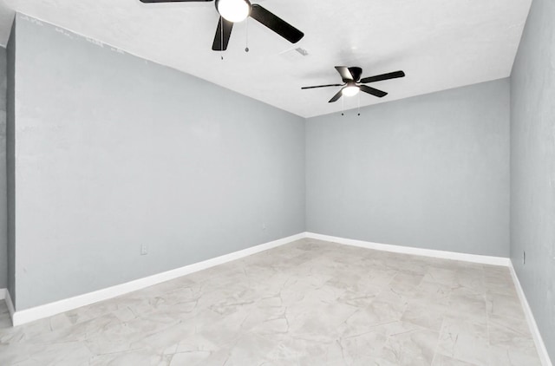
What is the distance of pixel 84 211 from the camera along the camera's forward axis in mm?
2764

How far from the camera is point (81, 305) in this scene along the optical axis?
2.71 m

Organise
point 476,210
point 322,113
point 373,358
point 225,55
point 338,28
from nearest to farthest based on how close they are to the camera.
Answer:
point 373,358 < point 338,28 < point 225,55 < point 476,210 < point 322,113

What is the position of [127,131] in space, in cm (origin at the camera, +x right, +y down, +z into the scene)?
(-179, -62, 313)

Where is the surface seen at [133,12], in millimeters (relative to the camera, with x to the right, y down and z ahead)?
(-1335, -1575, 2416)

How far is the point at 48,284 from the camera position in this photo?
2.55 m

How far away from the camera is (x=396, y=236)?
15.9ft

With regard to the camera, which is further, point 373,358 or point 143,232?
point 143,232

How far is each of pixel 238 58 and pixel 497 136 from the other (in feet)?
13.0

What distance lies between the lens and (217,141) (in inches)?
163

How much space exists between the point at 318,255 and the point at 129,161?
10.8 feet

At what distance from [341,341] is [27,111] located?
11.4 feet

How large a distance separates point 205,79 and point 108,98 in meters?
1.41

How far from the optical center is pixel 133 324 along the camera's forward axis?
2.37m

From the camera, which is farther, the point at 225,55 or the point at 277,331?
the point at 225,55

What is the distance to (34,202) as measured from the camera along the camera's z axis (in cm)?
247

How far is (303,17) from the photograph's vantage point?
2.48 meters

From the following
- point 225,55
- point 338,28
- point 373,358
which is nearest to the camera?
point 373,358

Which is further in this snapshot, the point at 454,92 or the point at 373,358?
the point at 454,92

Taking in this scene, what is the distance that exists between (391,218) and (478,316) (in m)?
2.51

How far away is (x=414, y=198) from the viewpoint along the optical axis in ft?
15.4

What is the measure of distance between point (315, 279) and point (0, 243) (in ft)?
11.8

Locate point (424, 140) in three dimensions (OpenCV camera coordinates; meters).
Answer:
(2.58, -0.75, 4.58)
